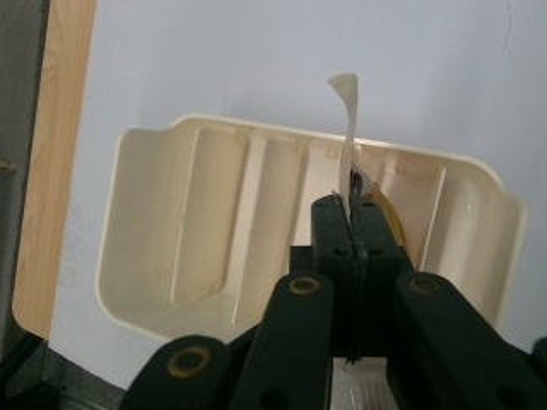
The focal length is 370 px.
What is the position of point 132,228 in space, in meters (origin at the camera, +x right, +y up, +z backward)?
(-0.095, -0.016, -0.261)

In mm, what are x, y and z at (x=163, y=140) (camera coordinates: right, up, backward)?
(-76, 45, -266)

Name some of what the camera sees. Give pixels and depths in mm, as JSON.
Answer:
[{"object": "tray", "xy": [154, 212], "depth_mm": 273}]

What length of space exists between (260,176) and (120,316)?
0.13 meters

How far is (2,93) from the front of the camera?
126.8 cm

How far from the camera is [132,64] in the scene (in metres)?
0.35

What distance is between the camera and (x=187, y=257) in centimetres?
26.8

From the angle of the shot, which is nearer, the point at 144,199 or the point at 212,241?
the point at 144,199

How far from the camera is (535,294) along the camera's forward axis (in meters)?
0.23

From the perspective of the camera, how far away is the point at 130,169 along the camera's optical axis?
0.816 feet

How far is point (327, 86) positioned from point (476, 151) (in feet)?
0.38

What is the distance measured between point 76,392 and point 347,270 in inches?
56.27

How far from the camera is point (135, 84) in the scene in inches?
13.63

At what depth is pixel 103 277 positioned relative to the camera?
9.93 inches

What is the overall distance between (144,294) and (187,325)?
0.145 ft

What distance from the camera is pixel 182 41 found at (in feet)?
1.07

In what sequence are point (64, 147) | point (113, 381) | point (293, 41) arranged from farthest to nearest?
point (64, 147) → point (113, 381) → point (293, 41)

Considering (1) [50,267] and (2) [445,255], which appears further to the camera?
(1) [50,267]
